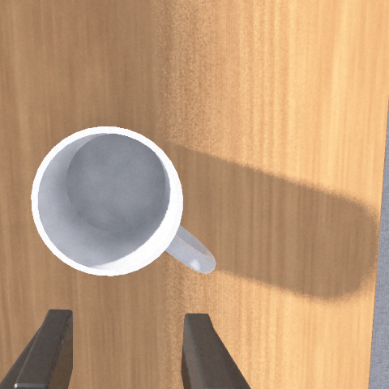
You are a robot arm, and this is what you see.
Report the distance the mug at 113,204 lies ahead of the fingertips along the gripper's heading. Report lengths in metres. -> 0.153 m in the pointing direction.
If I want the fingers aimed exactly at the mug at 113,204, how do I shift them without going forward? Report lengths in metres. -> 0.013 m to the left and 0.008 m up in the end effector's frame.
